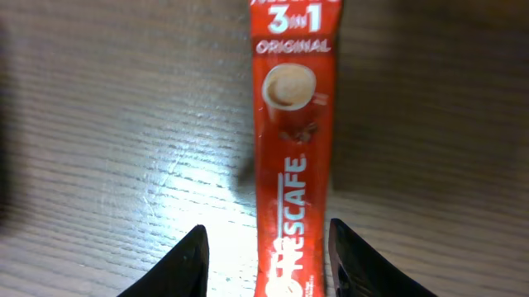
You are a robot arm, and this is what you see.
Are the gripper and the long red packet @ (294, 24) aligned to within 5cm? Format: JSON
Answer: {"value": false}
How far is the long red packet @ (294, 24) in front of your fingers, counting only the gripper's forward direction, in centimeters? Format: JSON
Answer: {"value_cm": 3.0}
